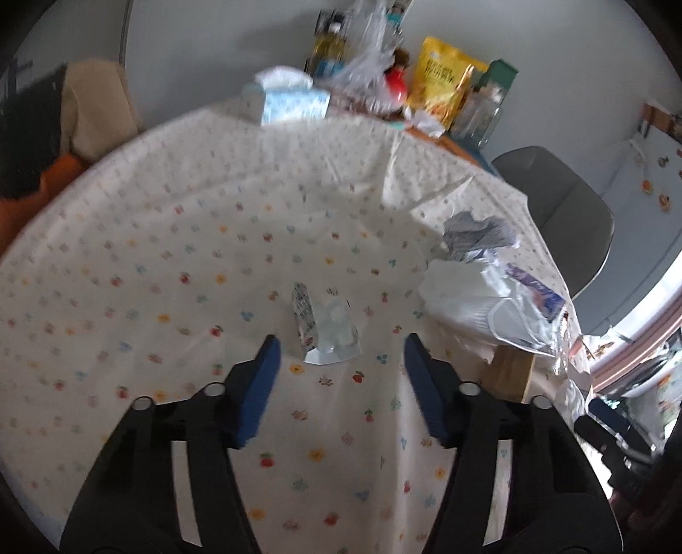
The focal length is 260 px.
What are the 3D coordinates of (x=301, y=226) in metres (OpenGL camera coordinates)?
(-0.033, 0.039, -0.218)

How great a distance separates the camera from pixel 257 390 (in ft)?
0.272

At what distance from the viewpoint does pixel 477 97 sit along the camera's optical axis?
0.583m

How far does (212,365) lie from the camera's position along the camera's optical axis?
0.127 m

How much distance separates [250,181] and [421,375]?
0.238 meters

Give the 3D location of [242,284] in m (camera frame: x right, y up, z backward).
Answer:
(-0.066, -0.008, -0.167)

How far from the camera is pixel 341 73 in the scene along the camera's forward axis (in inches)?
19.24

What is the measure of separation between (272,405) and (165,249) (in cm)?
13.7

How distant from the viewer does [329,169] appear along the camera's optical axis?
30.0 cm

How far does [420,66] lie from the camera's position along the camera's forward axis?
1.785 ft

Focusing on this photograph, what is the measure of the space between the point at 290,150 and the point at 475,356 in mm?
314

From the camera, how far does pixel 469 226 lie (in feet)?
0.701

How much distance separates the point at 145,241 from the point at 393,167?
32.9 cm

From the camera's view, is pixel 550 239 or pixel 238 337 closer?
pixel 238 337

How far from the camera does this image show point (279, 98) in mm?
338

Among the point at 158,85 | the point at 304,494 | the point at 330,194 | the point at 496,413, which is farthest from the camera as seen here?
the point at 158,85

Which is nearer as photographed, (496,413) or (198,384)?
(496,413)
